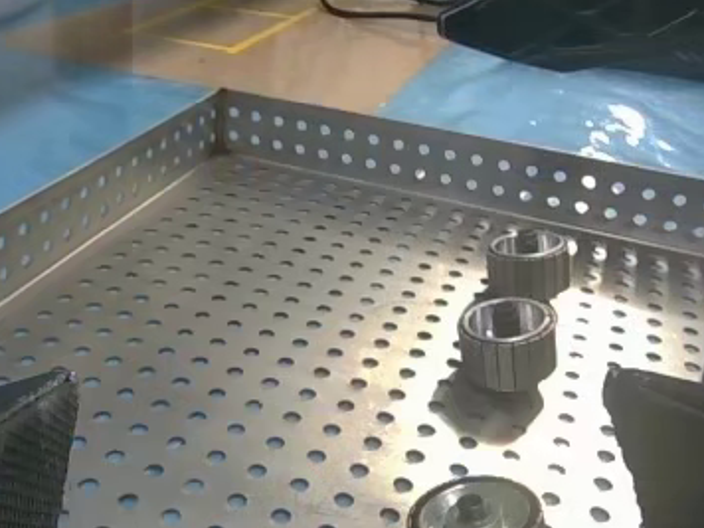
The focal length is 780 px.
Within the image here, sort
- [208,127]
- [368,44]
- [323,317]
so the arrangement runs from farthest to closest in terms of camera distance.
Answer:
[368,44], [208,127], [323,317]

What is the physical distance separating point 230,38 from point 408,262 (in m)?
0.422

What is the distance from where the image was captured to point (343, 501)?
23.7 cm

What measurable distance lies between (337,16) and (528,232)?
54.0 centimetres

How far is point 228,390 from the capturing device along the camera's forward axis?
0.279 metres

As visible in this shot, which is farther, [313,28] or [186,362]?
[313,28]

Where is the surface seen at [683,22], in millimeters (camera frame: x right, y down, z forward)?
(74, -54, 189)

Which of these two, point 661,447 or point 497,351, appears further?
point 497,351

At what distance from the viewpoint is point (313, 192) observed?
1.454 ft

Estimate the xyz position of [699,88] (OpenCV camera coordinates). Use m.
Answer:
(0.291, -0.147, 0.702)

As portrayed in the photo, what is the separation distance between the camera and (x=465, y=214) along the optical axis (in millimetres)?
432

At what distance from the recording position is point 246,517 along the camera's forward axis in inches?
8.87

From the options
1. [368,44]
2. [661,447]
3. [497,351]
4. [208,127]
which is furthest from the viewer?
[368,44]

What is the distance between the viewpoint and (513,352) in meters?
0.284

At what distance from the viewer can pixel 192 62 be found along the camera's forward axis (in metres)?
0.642

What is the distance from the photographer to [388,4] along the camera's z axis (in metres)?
0.894

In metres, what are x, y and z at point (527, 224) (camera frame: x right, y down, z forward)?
(0.091, -0.020, 0.426)

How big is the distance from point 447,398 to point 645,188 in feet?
0.640

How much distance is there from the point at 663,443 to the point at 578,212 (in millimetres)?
349

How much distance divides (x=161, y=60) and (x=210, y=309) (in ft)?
1.245

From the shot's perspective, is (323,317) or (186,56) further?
(186,56)

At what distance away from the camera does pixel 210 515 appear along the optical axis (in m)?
0.224

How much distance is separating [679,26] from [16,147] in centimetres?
38.5
